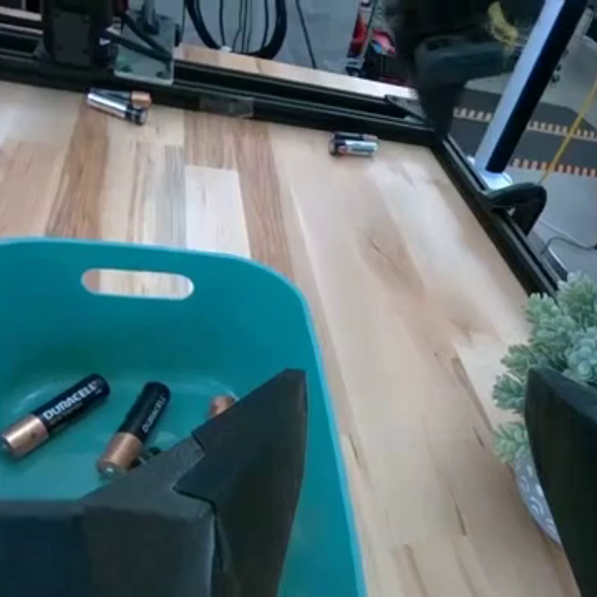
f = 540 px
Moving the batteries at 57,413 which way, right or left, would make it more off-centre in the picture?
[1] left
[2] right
1
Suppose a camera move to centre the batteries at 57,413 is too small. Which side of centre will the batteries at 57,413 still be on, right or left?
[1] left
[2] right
1
